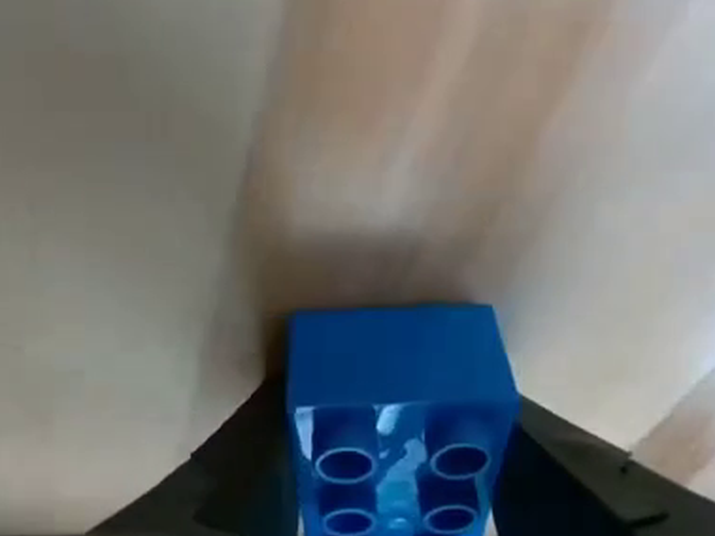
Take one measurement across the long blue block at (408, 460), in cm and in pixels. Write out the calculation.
Real size ≈ 3.0 cm
Opposite edges: (297, 465), (503, 456)
Size in pixels = √((503 - 297)² + (465 - 456)²) = 206 px
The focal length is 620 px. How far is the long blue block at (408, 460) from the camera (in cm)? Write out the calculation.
Depth = focal length · real size / size in pixels = 620 · 3.0 / 206 = 9.0 cm
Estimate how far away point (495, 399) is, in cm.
8.5
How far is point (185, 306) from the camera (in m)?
0.097
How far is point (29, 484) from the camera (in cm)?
12.8
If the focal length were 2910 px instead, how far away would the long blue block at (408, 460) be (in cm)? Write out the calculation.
Depth = focal length · real size / size in pixels = 2910 · 3.0 / 206 = 42.4 cm
